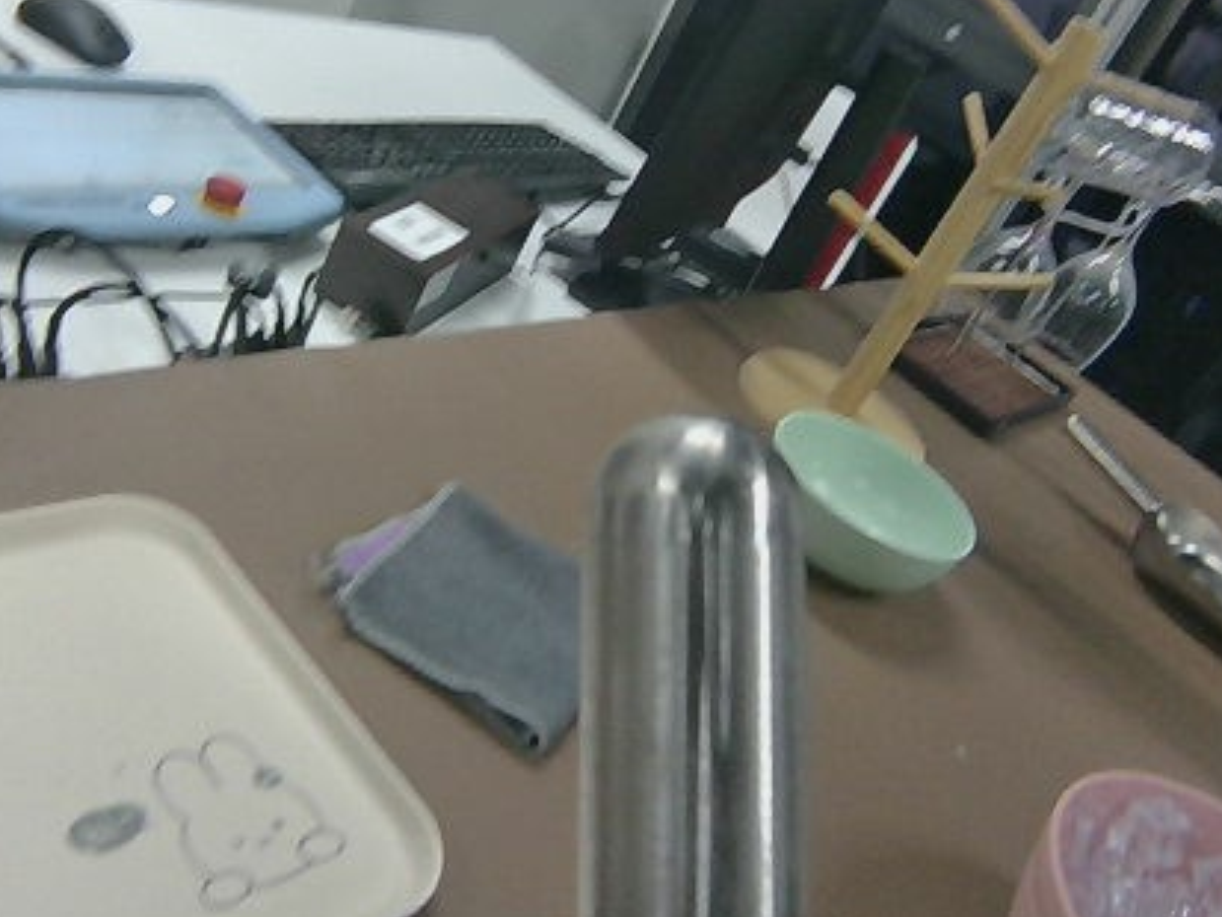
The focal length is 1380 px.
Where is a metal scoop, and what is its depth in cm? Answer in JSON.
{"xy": [1182, 551], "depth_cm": 82.7}
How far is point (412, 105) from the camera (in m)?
1.18
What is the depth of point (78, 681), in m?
0.44
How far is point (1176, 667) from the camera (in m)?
0.76
